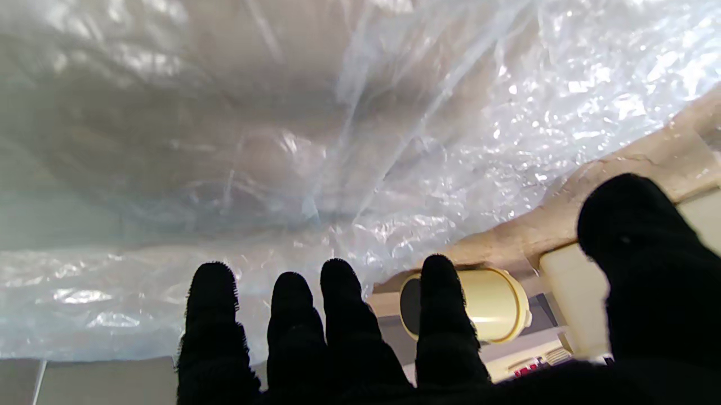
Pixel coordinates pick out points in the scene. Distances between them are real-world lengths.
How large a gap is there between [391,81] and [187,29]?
0.230 feet

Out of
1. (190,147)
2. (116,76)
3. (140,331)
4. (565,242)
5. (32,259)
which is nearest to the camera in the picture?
(116,76)

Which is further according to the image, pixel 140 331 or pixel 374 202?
pixel 140 331

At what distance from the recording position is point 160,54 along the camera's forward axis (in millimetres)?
91

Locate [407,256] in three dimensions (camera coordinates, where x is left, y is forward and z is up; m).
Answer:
(-0.045, 0.286, -0.051)

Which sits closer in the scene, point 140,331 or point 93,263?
point 93,263

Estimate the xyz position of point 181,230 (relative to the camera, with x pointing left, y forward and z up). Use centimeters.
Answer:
(9.8, 16.9, -1.6)

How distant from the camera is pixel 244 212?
17.0 cm

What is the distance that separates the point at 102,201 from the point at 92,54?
0.249 ft

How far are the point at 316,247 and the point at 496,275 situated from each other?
252 mm

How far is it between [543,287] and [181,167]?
52.1cm

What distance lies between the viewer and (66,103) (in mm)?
96

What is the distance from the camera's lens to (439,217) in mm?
237

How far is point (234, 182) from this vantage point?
148mm

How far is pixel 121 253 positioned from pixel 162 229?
3.4 cm

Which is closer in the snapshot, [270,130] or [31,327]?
[270,130]

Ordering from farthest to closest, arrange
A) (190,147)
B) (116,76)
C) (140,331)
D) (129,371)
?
(129,371) > (140,331) > (190,147) > (116,76)

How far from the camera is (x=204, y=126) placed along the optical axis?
116mm

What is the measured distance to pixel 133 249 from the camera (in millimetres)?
173

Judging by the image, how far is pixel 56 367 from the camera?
276 mm

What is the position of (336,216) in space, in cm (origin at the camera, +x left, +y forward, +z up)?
(1.5, 19.7, -0.9)

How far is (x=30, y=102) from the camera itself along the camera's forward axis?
0.093 meters

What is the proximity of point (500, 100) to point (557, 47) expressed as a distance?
0.097ft
